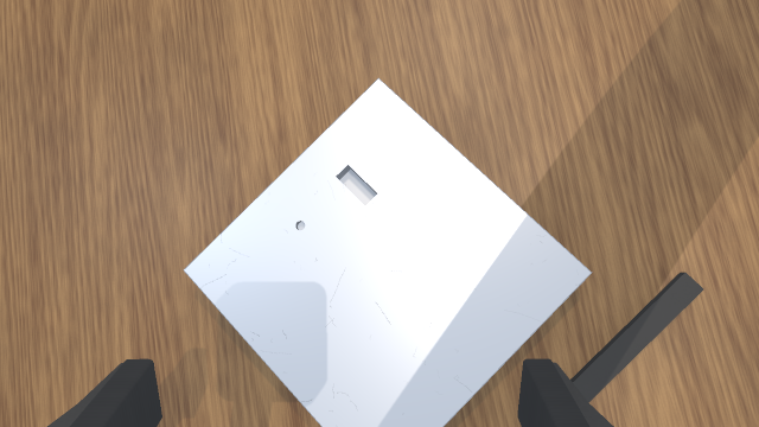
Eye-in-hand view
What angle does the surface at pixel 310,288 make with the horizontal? 0°.
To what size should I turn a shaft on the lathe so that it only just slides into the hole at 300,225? 4 mm.
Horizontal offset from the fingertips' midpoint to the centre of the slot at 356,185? 74 mm.
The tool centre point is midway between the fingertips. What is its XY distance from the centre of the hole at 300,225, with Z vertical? 65 mm.
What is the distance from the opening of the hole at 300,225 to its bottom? 4 mm.
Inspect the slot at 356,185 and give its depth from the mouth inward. 8 mm.
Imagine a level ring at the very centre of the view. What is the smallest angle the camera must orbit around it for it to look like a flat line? 79°.
